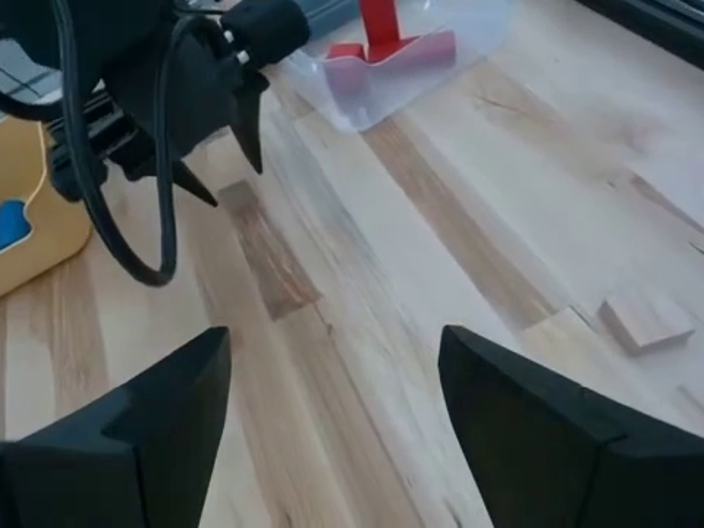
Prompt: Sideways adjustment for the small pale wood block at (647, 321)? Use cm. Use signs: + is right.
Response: 17.9

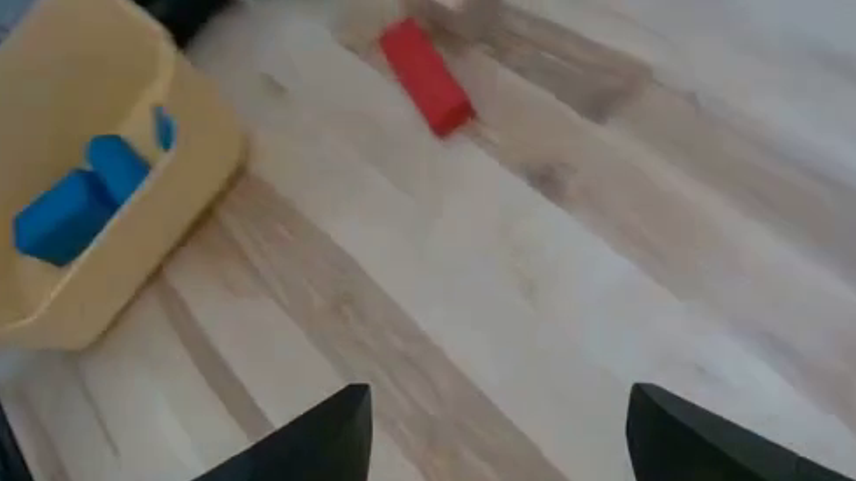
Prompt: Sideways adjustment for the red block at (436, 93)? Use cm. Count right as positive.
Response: -1.7

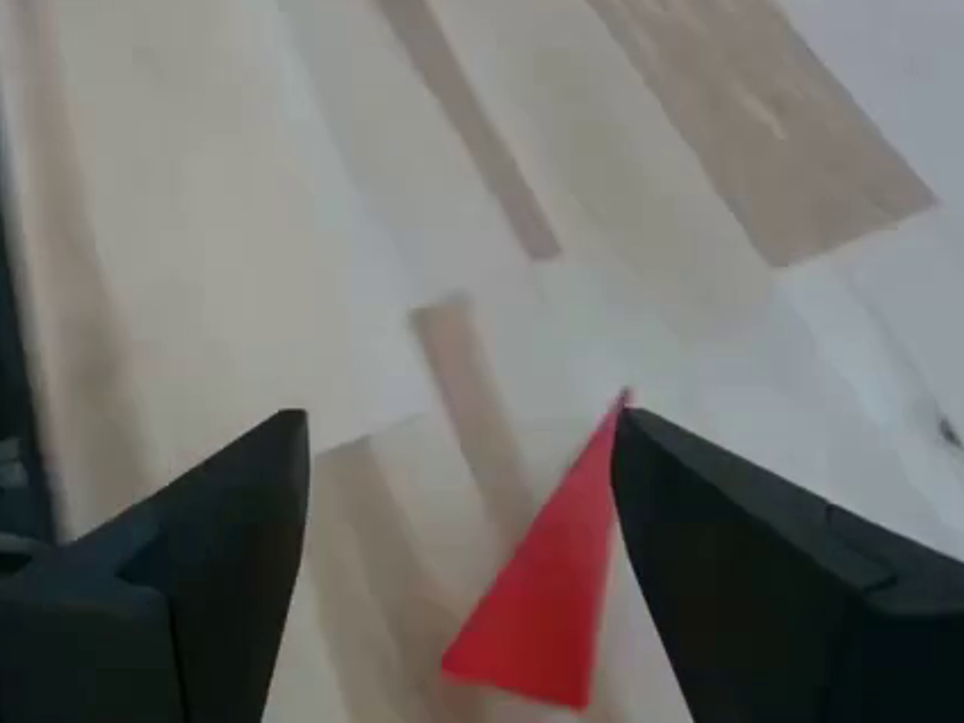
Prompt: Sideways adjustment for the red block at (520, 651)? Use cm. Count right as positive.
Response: 1.6

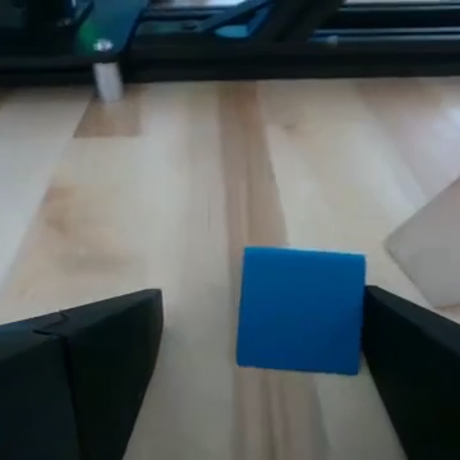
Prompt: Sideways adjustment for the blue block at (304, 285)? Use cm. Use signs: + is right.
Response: 1.2

